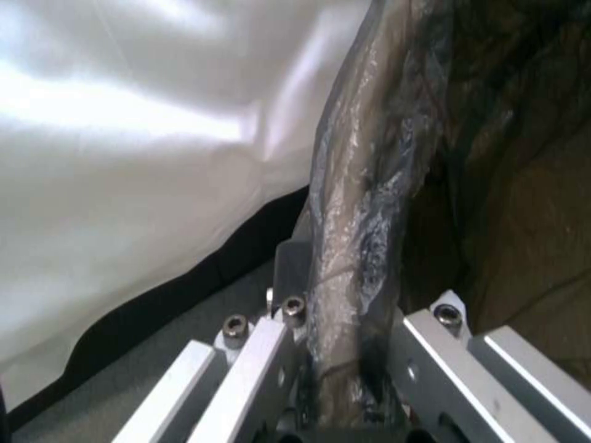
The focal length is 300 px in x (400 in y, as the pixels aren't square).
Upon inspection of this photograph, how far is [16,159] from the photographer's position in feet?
0.48

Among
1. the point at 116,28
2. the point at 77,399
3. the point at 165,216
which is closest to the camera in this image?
the point at 116,28

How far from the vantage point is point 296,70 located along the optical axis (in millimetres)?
220

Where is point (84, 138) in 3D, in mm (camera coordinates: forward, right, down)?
(160, -113, -35)

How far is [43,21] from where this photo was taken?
0.449 ft

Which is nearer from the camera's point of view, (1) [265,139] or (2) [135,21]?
(2) [135,21]

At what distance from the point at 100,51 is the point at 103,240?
0.09m

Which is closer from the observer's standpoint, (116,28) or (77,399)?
(116,28)

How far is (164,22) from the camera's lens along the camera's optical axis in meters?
0.16

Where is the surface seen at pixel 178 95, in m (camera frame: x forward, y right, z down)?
(0.181, -0.070, -0.059)

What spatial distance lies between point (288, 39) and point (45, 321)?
8.54 inches

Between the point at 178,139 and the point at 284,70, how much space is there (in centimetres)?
8.3

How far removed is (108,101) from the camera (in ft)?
0.53

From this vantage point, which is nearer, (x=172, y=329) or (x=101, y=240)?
(x=101, y=240)

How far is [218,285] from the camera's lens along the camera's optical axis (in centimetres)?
41.4

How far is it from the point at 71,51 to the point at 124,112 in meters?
0.03

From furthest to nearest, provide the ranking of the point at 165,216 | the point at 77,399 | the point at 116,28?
the point at 77,399 > the point at 165,216 > the point at 116,28

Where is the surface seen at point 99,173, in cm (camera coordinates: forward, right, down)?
(17.1, -11.2, -2.2)

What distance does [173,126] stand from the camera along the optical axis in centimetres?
18.6

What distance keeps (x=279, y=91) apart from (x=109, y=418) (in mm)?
352

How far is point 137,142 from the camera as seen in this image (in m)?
0.18

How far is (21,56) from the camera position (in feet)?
0.45

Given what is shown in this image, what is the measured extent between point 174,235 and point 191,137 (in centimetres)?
6.6
